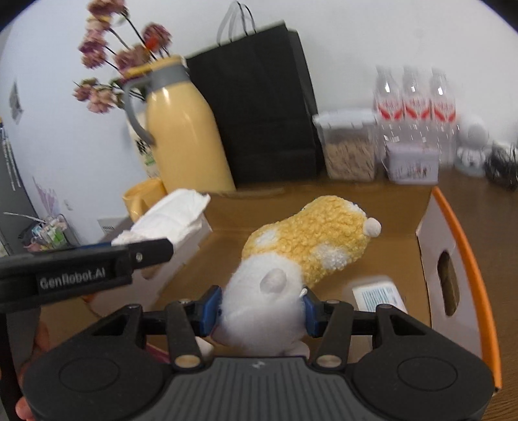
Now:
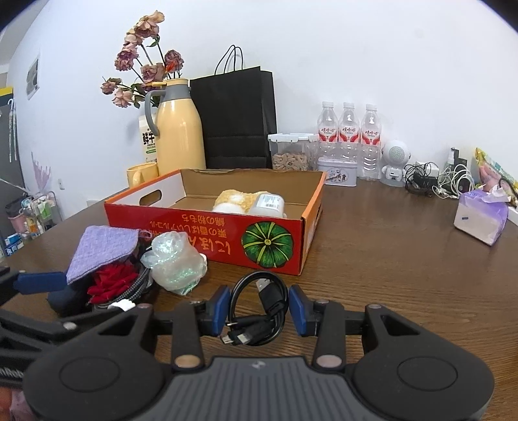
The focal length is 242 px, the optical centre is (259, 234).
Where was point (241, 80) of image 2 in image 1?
[260, 47]
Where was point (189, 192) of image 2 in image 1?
[216, 225]
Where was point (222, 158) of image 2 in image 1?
[253, 156]
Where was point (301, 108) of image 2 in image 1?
[347, 75]
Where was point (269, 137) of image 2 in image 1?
[316, 120]
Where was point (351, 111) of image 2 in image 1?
[415, 77]
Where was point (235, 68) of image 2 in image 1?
[246, 33]
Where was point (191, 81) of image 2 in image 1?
[188, 60]
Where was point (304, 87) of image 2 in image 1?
[346, 47]
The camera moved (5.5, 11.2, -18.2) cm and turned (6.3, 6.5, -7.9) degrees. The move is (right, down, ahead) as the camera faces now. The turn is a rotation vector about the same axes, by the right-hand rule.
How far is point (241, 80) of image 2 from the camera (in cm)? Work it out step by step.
Match in image 1: (260, 47)
Lens distortion: too large to triangulate
Depth: about 57.3 cm
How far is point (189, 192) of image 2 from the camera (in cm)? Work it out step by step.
Match in image 1: (216, 225)
Lens distortion: small
Without the rotation = (216, 225) rotated by (-6.3, -6.5, 7.9) degrees = (187, 244)
Disparity in y = 244 - 192 = 52 px
Pixels from centre = 244 - 234 = 10 px
Depth = (focal length * move down - pixels from centre * move ahead) / disparity = (242 * 11.2 - 10 * (-18.2)) / 52 = (2710.4 - (-182)) / 52 = 2892.4 / 52 = 55.6 cm
